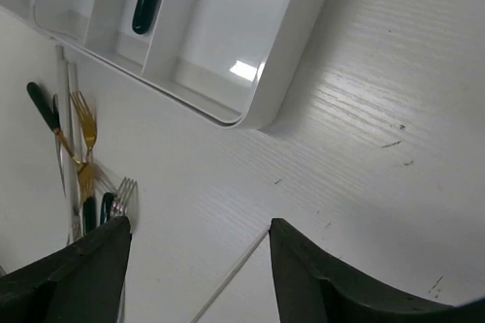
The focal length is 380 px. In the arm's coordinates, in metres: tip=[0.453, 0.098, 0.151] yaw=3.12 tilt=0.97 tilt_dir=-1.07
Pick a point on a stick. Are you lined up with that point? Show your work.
Stick: at (205, 306)
Going straight down, the gripper lands at: (323, 193)
Offset right in the image ≈ -0.104 m
Offset up in the image ≈ -0.107 m
Image right, in the arm's axes = (cos(yaw), sin(yaw)) = (cos(3.12), sin(3.12)) = (-1.000, 0.022)
Image up, in the arm's axes = (-sin(yaw), cos(yaw)) = (-0.022, -1.000)
Move = offset right × image right + offset up × image up = -0.104 × (-1.000, 0.022) + (-0.107) × (-0.022, -1.000) = (0.106, 0.105) m
New position = tip + move = (0.453, 0.098) + (0.106, 0.105) = (0.559, 0.203) m
Length of the move = √(0.106² + 0.105²) = 0.149 m
Lined up (within 0.02 m)? 0.149 ≥ 0.02, so no
